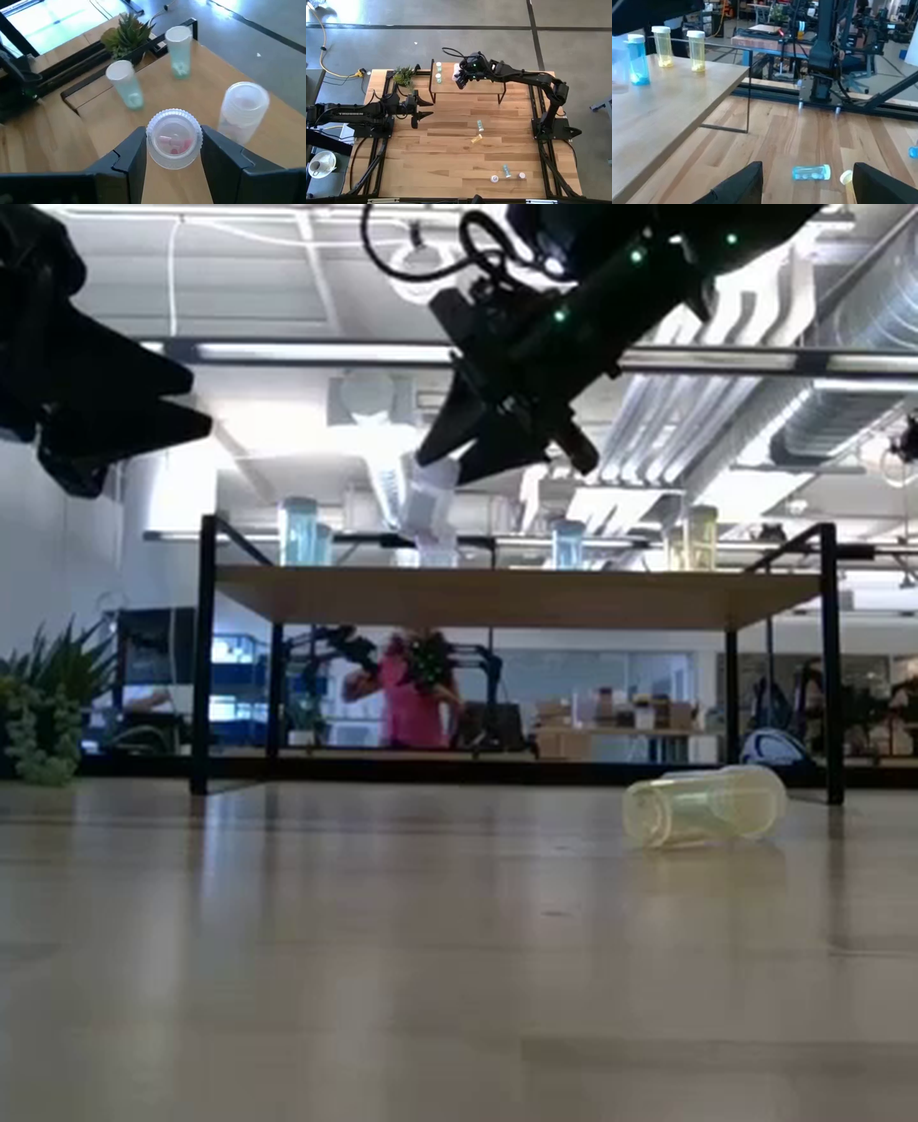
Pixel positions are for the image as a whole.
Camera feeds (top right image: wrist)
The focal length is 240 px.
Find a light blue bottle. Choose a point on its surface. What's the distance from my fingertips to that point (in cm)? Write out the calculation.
Where the fingertips would meet: pixel (812, 174), depth ~ 11.0 cm
Light blue bottle: pixel (810, 172), depth ~ 41.4 cm
Ahead = object depth - fingertip depth = 41.4 - 11.0 = 30.4 cm
Right of the fingertips ~ 2.5 cm
Down from the fingertips ~ 5.1 cm
Straight-line distance = sqrt(ahead**2 + right**2 + down**2) = sqrt(30.4**2 + 2.5**2 + 5.1**2) = 30.9 cm
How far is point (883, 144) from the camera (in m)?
0.552
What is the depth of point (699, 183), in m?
0.376
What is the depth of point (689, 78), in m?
0.368
